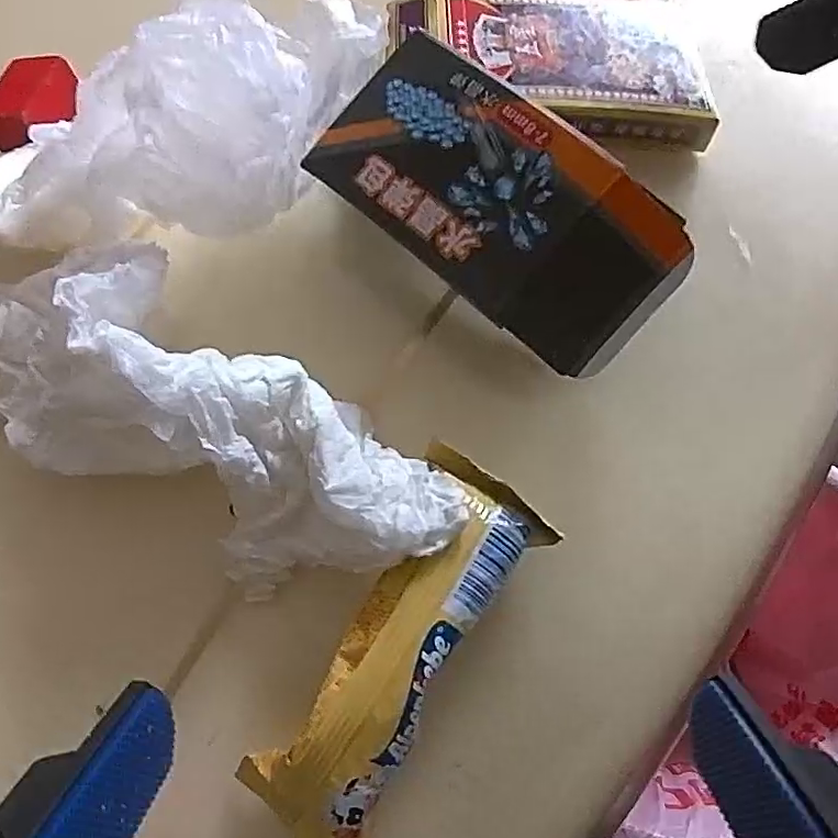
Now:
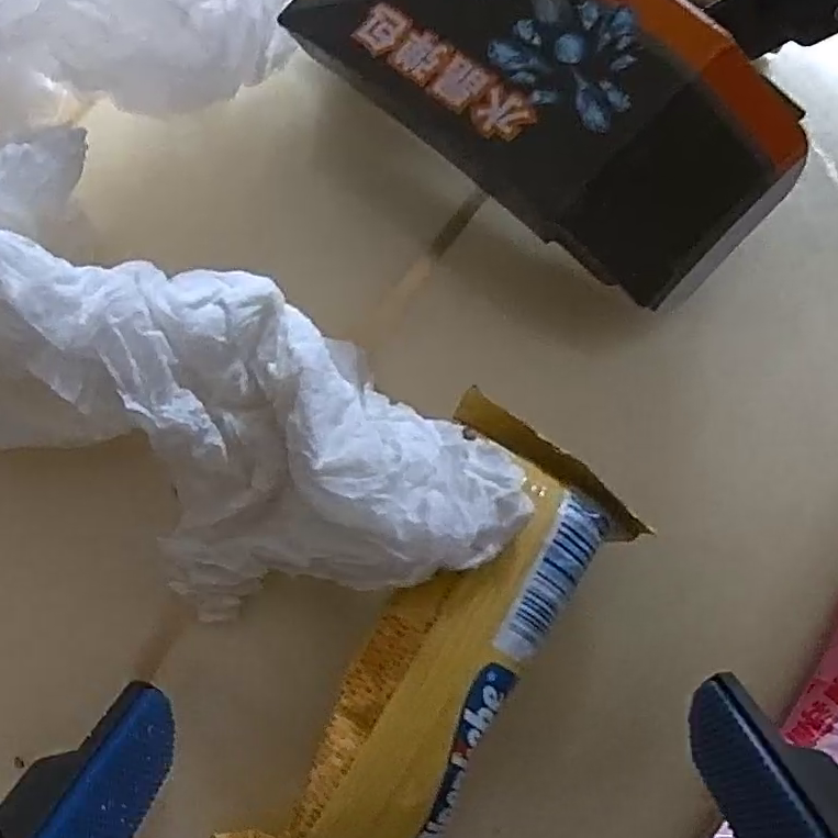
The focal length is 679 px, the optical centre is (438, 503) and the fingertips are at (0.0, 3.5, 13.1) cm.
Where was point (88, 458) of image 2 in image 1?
[171, 482]
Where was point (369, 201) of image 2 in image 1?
[377, 292]
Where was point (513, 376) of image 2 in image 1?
[474, 425]
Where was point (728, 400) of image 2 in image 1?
[639, 442]
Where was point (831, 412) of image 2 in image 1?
[729, 452]
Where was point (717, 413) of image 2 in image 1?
[629, 452]
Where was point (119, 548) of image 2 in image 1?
[186, 548]
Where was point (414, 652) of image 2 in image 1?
[390, 612]
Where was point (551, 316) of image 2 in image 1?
[507, 379]
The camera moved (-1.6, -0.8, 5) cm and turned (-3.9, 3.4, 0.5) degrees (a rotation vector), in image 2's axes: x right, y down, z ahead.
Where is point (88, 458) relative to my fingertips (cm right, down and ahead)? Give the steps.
Match in image 1: (171, 482)
Lens distortion: too large to triangulate
Depth by eye ≈ 12.4 cm
Right of the camera ≈ -7.1 cm
Down from the camera ≈ -0.9 cm
Offset = (right, down, depth) − fingertips = (-7.1, -0.9, 12.4) − (0.0, 3.5, 13.1) = (-7.1, -4.4, -0.7) cm
Between the fingers? no
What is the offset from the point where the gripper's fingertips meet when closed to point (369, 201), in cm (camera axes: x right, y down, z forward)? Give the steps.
Match in image 1: (377, 292)
Lens distortion: too large to triangulate
Depth by eye ≈ 13.1 cm
Right of the camera ≈ -1.4 cm
Down from the camera ≈ -6.3 cm
Offset = (right, down, depth) − fingertips = (-1.4, -6.3, 13.1) − (0.0, 3.5, 13.1) = (-1.4, -9.8, 0.0) cm
Between the fingers? no
